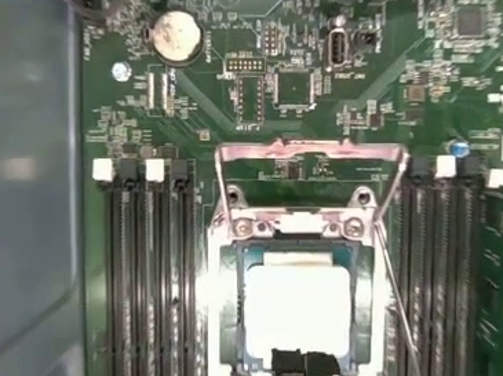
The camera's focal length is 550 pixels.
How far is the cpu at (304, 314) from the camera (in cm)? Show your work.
Real size ≈ 4.5 cm
Edge pixels: (244, 316), (350, 313)
Size in the image = √((350 - 244)² + (316 - 313)²) = 106 px
Depth = focal length × real size / size in the image = 550 × 4.5 / 106 = 23.3 cm
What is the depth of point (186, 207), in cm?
23.2
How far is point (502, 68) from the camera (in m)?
0.233
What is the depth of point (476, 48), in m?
0.233
